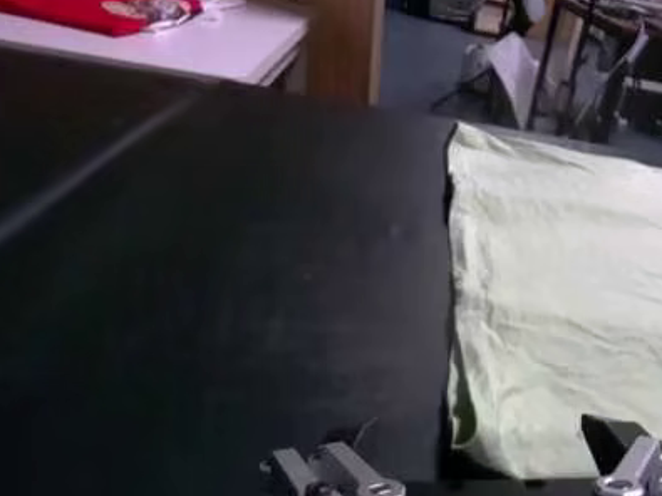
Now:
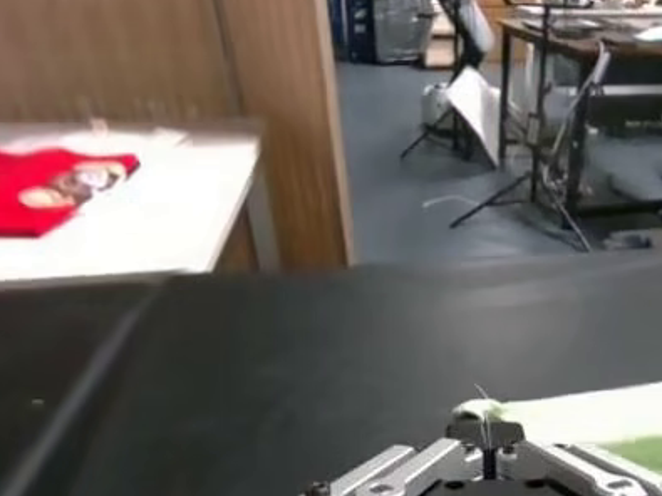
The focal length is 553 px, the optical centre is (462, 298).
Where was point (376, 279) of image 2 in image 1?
[390, 116]
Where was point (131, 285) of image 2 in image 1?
[190, 79]
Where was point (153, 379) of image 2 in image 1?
[204, 130]
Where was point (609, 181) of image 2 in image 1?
hidden
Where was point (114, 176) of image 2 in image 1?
[181, 11]
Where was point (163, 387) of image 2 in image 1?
[212, 135]
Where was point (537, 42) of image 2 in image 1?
[583, 16]
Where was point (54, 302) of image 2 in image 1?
[127, 75]
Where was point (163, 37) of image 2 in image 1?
out of view
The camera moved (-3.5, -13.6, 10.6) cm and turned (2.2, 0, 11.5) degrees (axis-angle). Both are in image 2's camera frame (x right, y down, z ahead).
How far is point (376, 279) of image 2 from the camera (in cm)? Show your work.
Match in image 1: (390, 116)
Lens distortion: small
Without the rotation = (390, 116) rotated by (-2.2, 0, -11.5) degrees = (358, 157)
Shift in y = 157 − 279 = -122 px
Pixels from centre = 157 − 298 = -141 px
Depth = (focal length × move down − pixels from centre × move ahead) / shift = (553 × (-13.6) − (-141) × 10.6) / (-122) = (-7520.8 − (-1494.6)) / (-122) = -6026.2 / (-122) = 49.4 cm
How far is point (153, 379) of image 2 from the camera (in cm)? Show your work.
Match in image 1: (204, 130)
Lens distortion: small
Without the rotation = (204, 130) rotated by (-2.2, 0, -11.5) degrees = (180, 207)
Shift in y = 207 − 379 = -172 px
Pixels from centre = 207 − 298 = -91 px
Depth = (focal length × move down − pixels from centre × move ahead) / shift = (553 × (-13.6) − (-91) × 10.6) / (-172) = (-7520.8 − (-964.6)) / (-172) = -6556.2 / (-172) = 38.1 cm
